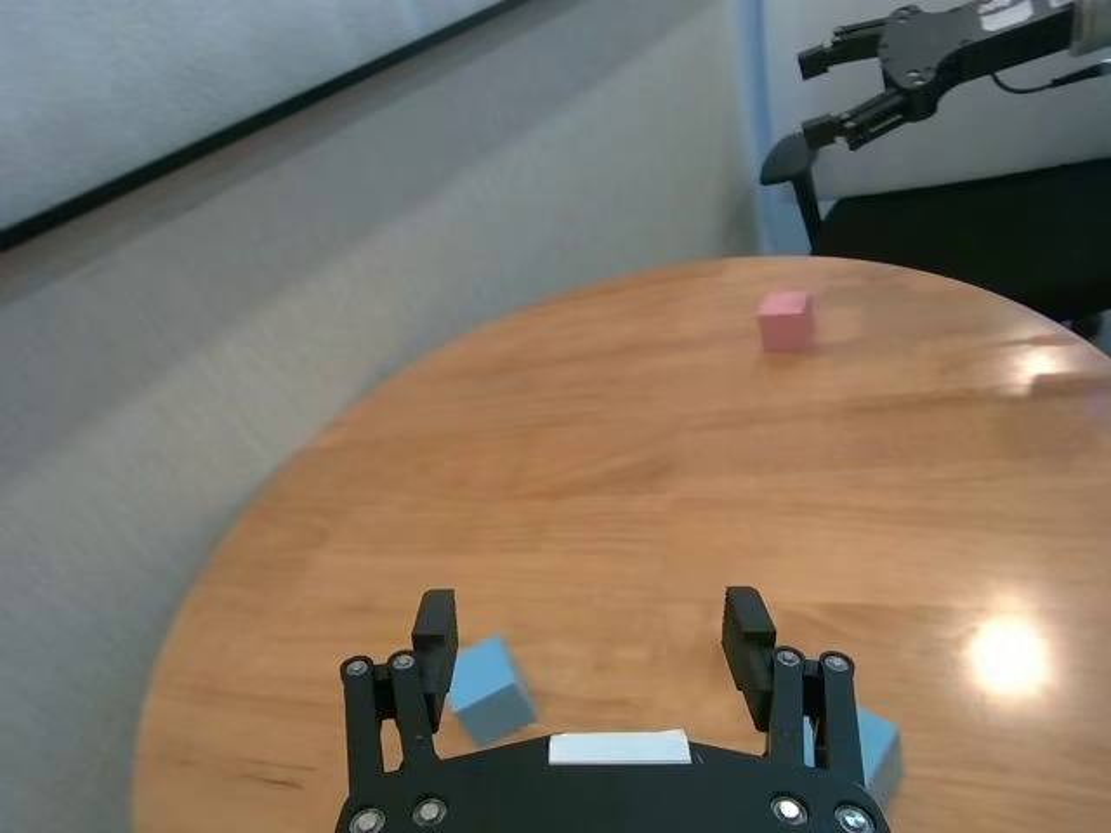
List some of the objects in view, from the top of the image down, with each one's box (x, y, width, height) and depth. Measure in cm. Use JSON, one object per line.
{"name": "black chair", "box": [760, 134, 351, 201], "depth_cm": 106.1}
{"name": "pink cube", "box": [759, 292, 55, 60], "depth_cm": 45.7}
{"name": "blue cube", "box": [448, 637, 88, 109], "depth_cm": 29.3}
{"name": "blue cube", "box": [804, 708, 99, 102], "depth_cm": 22.4}

